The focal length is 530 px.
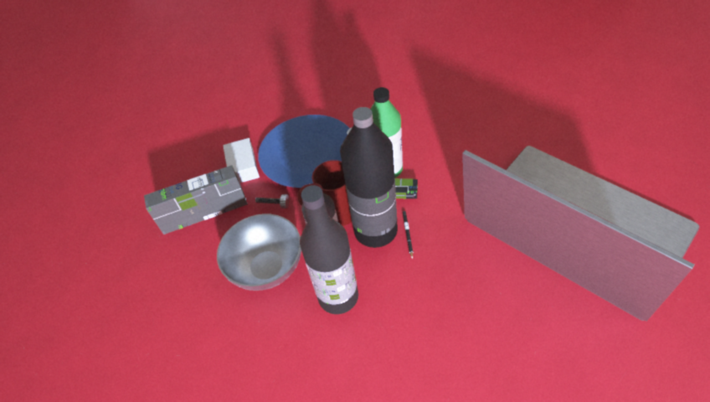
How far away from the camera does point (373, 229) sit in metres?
0.975

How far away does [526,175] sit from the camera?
1.081 m

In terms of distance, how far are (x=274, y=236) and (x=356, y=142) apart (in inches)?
12.30

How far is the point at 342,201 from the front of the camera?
1003mm

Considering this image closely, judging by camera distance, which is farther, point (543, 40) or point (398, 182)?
point (543, 40)

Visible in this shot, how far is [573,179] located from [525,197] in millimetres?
294

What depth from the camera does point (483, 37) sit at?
139.3cm

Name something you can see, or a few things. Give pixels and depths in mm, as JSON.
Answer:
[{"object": "bowl", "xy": [259, 252], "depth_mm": 1037}, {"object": "laptop", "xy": [579, 232], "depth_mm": 801}, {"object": "bottle", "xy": [370, 181], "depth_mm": 864}]

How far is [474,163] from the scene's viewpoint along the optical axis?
0.852 meters

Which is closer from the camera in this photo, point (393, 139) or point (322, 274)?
point (322, 274)

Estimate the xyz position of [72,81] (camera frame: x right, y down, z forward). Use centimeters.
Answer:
(-77.8, -32.9, 144.8)

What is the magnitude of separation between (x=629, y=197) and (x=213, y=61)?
1081mm

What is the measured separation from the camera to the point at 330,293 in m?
0.881

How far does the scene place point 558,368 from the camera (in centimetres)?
84.8

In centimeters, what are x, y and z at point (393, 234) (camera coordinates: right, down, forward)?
(7.5, 6.4, 101.8)

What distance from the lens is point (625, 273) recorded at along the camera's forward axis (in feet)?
2.641

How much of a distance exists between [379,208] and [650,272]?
0.428 m

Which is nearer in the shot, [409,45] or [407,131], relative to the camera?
[407,131]
